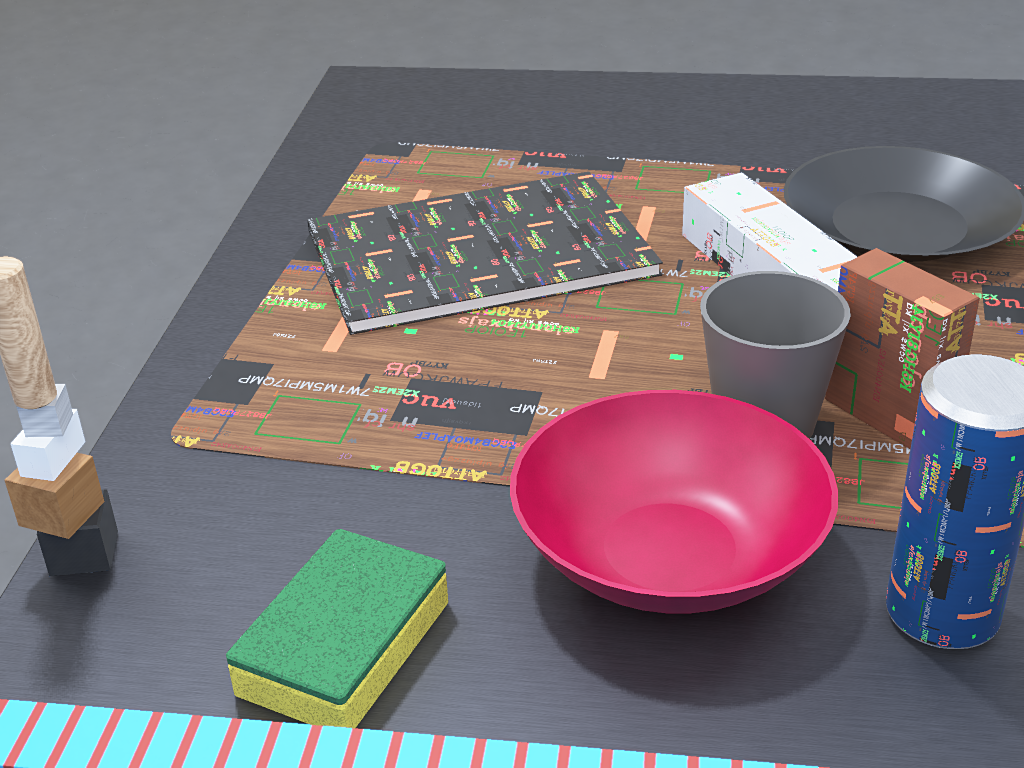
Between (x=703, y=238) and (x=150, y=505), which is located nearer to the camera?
(x=150, y=505)

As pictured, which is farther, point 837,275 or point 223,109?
point 223,109

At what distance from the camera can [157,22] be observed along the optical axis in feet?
10.777

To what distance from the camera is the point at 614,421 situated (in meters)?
0.738

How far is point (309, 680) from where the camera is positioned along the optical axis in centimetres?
60.3

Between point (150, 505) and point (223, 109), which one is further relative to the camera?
point (223, 109)

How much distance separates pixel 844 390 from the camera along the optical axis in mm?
788

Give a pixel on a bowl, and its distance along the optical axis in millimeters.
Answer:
(673, 499), 729 millimeters

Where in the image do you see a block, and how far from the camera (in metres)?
(47, 451), 0.661 metres

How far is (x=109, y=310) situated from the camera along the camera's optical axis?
2214 mm

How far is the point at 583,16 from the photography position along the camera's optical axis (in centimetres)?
322.4

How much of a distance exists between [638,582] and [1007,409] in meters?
0.199

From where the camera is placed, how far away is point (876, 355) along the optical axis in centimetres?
75.7

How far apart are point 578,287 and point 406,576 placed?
315mm

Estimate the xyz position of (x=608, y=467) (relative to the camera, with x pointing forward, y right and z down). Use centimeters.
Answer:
(73.4, 5.1, 4.4)

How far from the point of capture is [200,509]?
74.3 centimetres

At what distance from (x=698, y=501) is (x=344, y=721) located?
0.745 ft

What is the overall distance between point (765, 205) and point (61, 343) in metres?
1.493

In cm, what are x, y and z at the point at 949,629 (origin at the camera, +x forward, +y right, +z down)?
(63.0, 19.9, 11.2)
